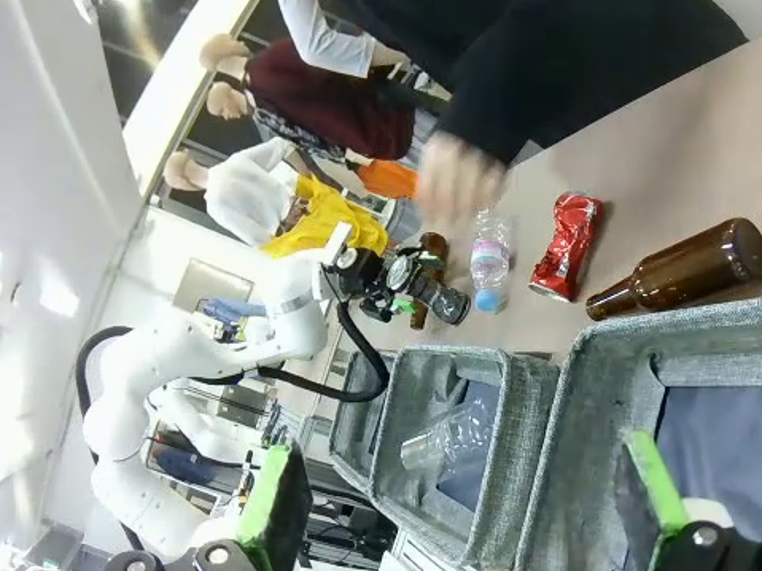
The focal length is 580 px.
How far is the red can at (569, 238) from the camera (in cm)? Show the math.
Physical size ≈ 12.4 cm
Opposite edges: (550, 295), (584, 194)
Size in the image = √((584 − 550)² + (295 − 194)²) = 107 px
Distance = focal length × physical size / size in the image = 580 × 12.4 / 107 = 67.2 cm
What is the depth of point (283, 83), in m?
2.06
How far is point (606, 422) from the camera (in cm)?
47.9
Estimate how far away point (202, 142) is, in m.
5.61
